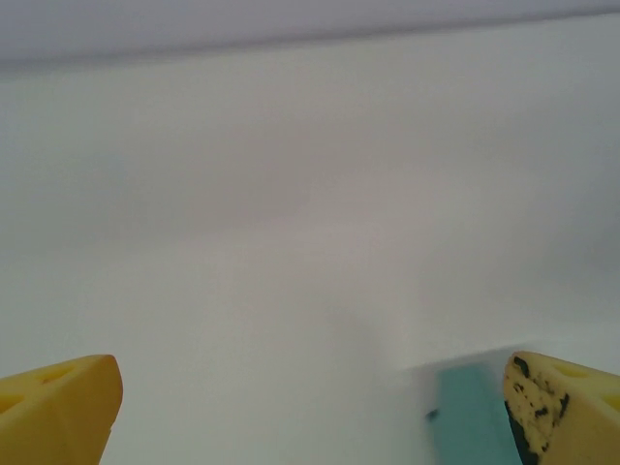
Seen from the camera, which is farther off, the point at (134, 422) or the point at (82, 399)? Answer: The point at (134, 422)
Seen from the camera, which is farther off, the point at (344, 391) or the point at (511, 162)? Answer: The point at (511, 162)
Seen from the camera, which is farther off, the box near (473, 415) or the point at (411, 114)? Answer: The point at (411, 114)
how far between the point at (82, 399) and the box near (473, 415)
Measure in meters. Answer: 0.299 m
